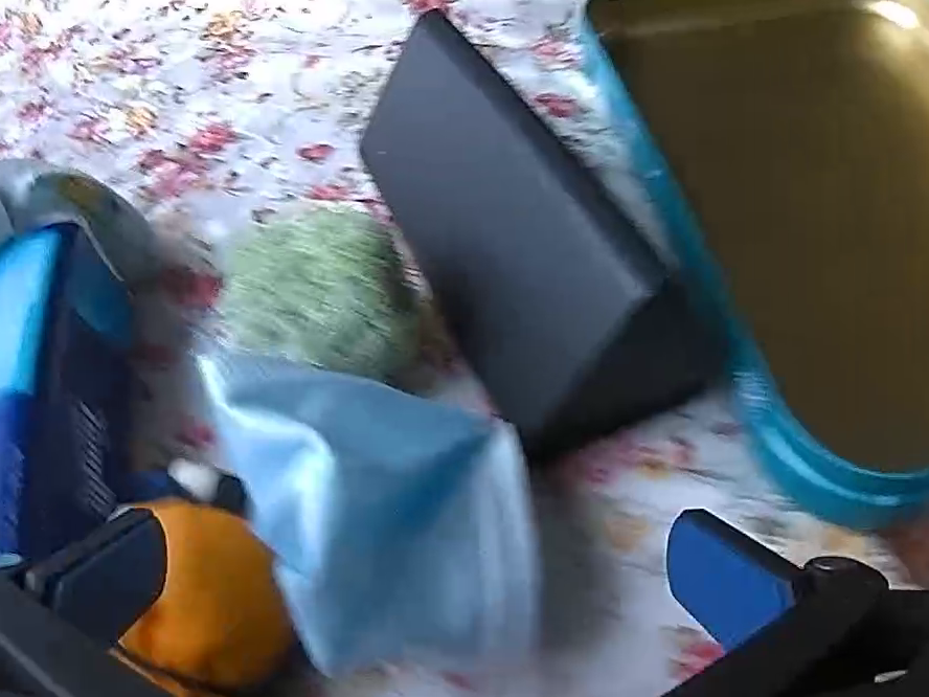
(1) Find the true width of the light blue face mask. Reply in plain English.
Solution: 0.065 meters
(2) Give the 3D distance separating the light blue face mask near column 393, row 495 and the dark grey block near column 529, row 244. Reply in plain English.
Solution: It's about 0.083 meters.
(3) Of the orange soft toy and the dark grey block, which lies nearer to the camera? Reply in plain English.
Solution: It's the orange soft toy.
